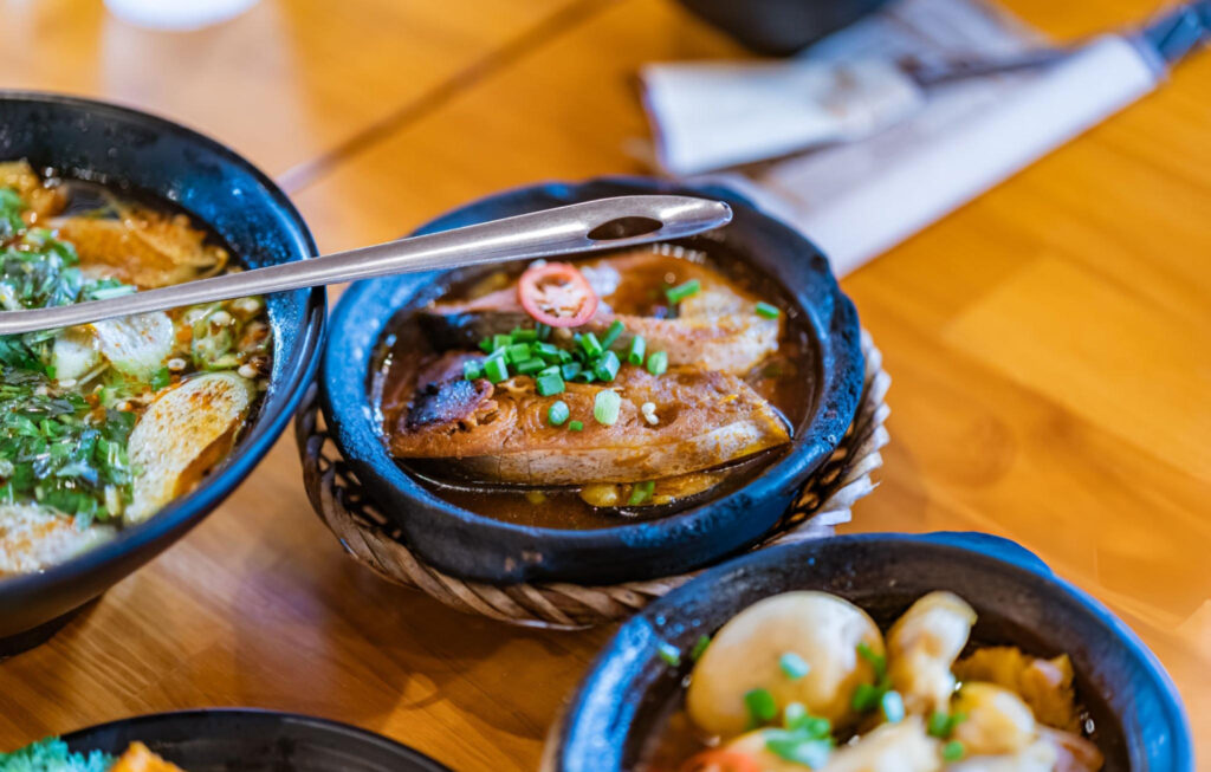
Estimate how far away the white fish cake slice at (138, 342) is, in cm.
68.4
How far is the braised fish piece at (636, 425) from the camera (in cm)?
66.9
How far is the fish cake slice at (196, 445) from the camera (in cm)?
65.4
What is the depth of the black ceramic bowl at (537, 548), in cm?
65.1
